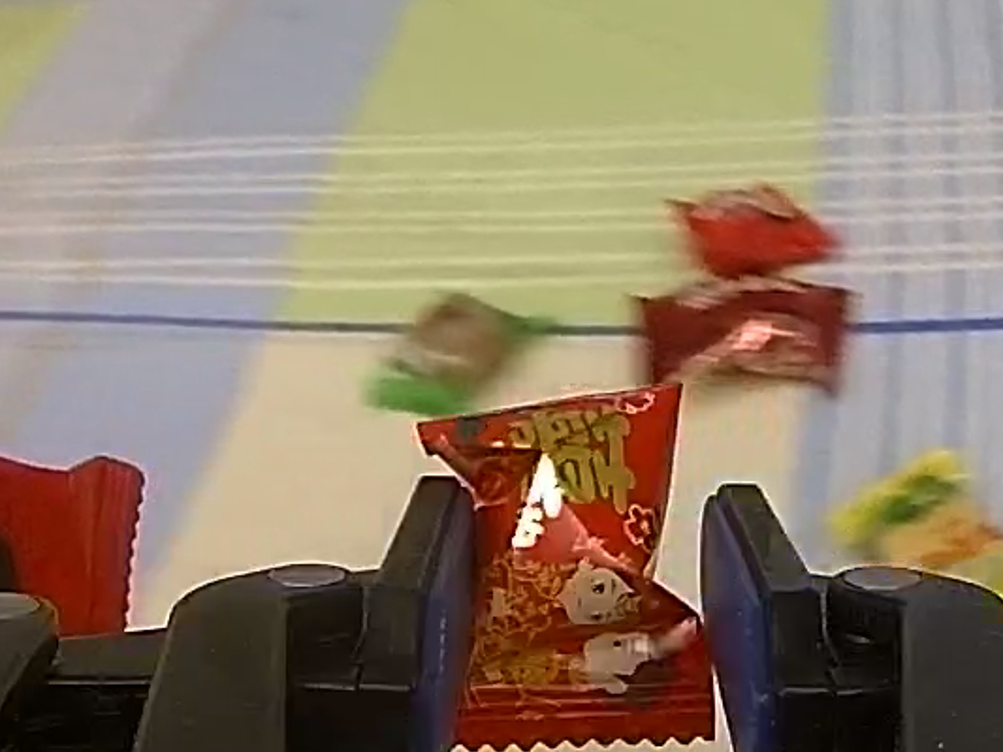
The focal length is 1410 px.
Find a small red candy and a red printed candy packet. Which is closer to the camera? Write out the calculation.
Small red candy: at (742, 232), depth ≈ 34.8 cm
Red printed candy packet: at (586, 649), depth ≈ 13.3 cm
Comparison: 13.3 < 34.8
Closer: red printed candy packet
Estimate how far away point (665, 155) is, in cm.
40.2
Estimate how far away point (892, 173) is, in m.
0.38
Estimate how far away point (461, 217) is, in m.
0.40
